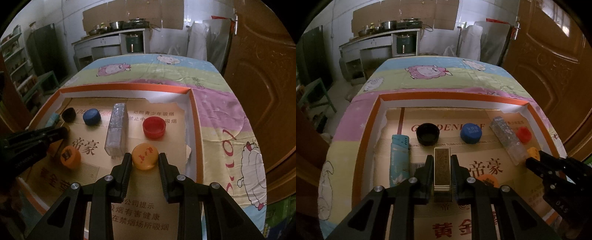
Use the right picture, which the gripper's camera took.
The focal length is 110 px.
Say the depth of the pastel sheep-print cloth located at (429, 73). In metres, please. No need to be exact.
0.28
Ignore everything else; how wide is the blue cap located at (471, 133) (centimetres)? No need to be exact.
3
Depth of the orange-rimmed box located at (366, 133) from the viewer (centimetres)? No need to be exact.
12
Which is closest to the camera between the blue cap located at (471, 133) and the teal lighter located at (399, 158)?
teal lighter
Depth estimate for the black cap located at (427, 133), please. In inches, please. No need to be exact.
6
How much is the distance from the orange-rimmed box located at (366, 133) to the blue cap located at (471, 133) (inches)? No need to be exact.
5
